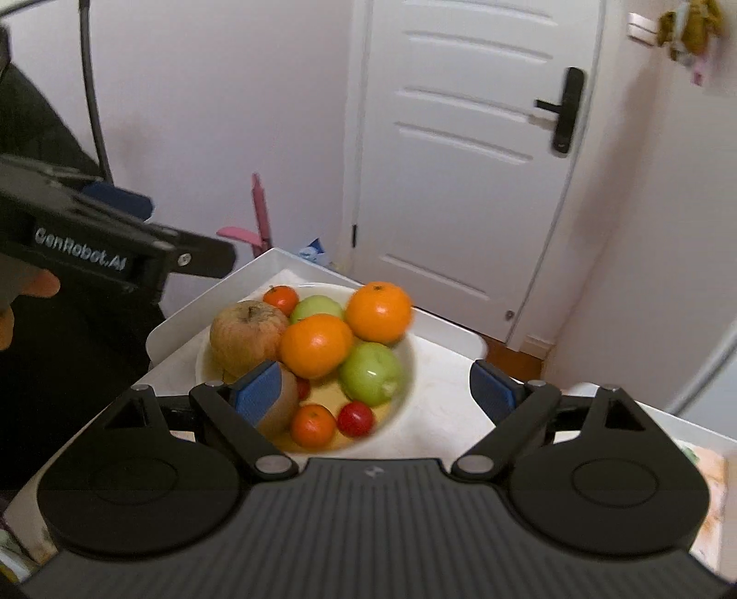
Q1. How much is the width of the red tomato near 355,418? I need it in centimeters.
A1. approximately 2.8 cm

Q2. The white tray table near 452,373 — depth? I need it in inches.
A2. approximately 12.5 in

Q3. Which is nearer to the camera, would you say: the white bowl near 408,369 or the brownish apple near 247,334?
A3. the brownish apple

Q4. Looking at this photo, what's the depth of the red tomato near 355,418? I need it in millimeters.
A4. approximately 242 mm

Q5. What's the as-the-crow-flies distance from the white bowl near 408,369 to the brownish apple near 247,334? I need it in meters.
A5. approximately 0.139 m

